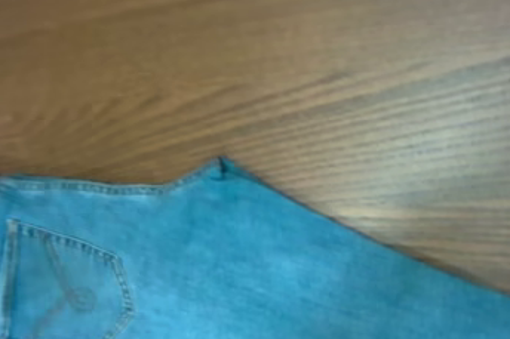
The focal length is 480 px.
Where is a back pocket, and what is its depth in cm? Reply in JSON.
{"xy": [65, 305], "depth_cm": 48.7}
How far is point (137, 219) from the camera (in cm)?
46.6
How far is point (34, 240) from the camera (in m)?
0.483
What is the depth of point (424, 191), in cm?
40.2
